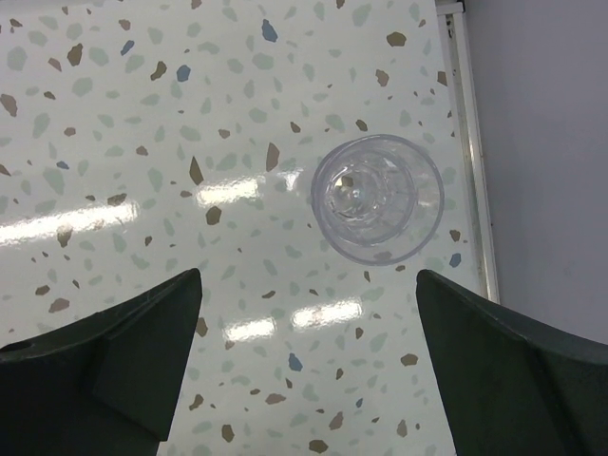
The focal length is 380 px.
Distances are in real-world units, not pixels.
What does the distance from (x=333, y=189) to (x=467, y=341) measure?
0.927 feet

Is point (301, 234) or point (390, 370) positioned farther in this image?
point (390, 370)

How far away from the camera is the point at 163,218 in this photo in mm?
360

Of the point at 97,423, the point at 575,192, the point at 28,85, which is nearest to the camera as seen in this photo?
the point at 97,423

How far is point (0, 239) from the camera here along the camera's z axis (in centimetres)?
34.6

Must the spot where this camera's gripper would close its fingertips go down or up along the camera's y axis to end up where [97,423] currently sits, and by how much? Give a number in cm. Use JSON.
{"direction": "down", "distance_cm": 2.2}

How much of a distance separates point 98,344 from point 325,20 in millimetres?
363

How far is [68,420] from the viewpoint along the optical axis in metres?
0.069

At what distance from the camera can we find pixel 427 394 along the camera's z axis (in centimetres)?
41.0

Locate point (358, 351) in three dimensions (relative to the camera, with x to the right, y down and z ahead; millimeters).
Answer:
(50, 125, 396)

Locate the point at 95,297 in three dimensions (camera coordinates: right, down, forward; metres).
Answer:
(-0.211, 0.062, 0.361)

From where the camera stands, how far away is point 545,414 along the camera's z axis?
6.8cm

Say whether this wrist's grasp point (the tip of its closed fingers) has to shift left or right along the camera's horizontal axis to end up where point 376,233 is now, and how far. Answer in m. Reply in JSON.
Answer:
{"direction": "right", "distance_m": 0.068}

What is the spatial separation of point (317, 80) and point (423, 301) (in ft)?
0.926

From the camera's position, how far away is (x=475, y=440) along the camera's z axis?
9.7cm

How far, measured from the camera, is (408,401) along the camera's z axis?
0.409 meters

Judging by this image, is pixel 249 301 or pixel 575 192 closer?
pixel 575 192

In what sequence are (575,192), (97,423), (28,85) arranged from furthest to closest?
(28,85), (575,192), (97,423)

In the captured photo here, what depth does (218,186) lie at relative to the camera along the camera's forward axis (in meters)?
0.362

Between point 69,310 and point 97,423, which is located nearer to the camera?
point 97,423

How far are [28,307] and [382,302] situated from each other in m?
0.350

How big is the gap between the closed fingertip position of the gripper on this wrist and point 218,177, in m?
0.240

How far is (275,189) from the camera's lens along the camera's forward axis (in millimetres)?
368

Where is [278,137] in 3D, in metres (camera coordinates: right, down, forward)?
(-0.032, -0.094, 0.362)

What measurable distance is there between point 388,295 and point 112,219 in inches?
11.19

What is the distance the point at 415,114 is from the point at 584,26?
0.144 m

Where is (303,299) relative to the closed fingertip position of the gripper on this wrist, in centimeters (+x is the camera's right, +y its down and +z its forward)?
(-0.7, 5.0, 23.4)
